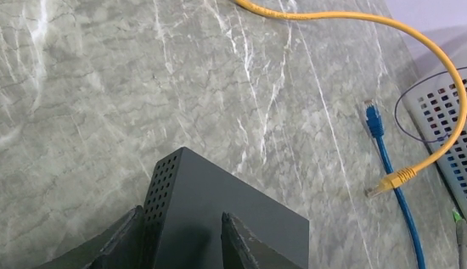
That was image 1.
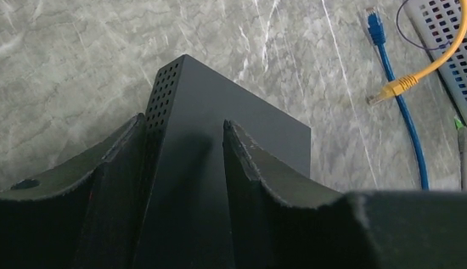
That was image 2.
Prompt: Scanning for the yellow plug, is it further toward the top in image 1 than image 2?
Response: No

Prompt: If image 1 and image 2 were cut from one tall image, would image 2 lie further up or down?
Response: Down

